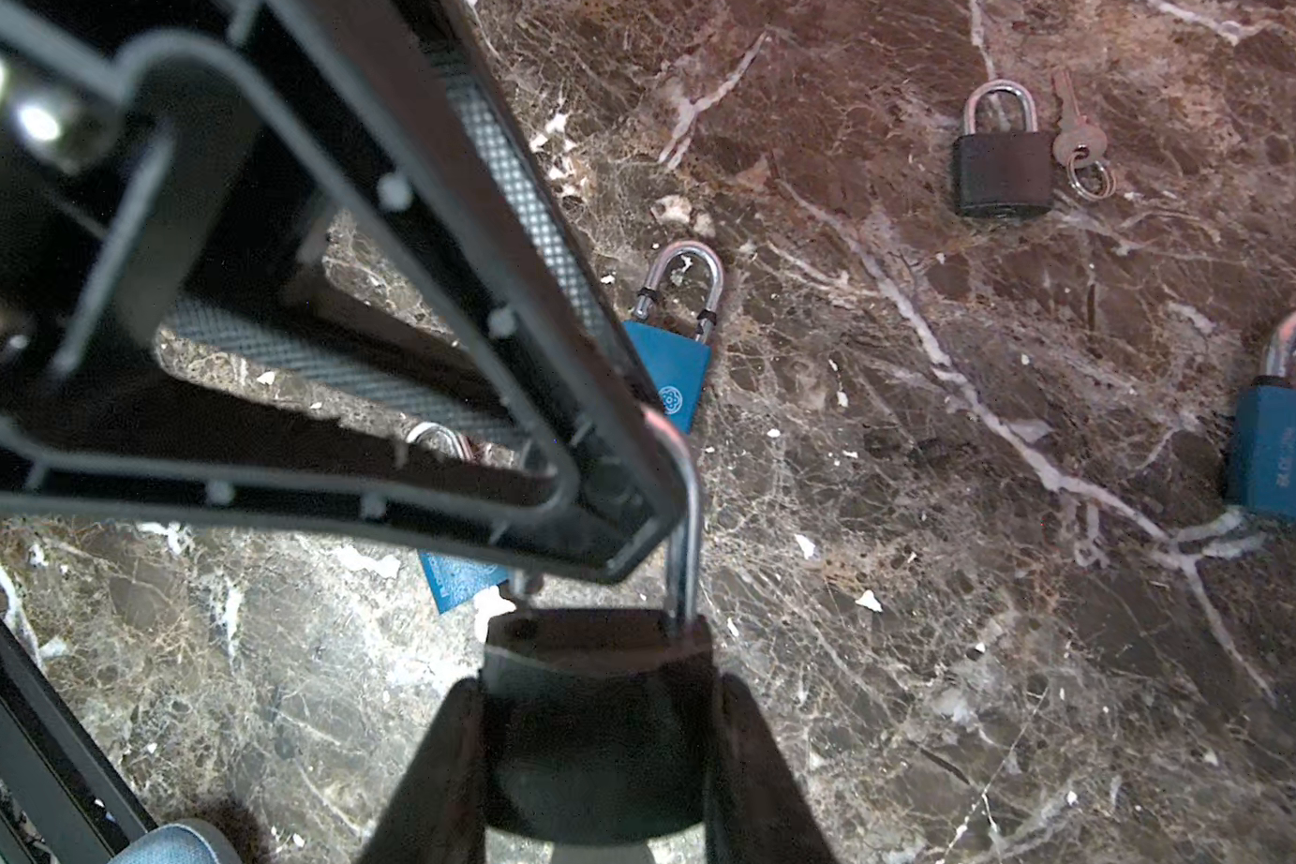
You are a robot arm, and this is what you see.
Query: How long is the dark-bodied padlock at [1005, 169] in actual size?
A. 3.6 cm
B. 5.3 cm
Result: B
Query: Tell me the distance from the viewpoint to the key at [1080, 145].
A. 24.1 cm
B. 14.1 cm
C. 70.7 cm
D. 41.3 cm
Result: A
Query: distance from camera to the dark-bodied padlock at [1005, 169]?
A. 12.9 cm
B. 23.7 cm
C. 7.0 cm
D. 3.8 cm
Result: B
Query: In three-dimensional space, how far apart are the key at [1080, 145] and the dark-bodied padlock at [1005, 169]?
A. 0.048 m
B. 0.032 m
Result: B
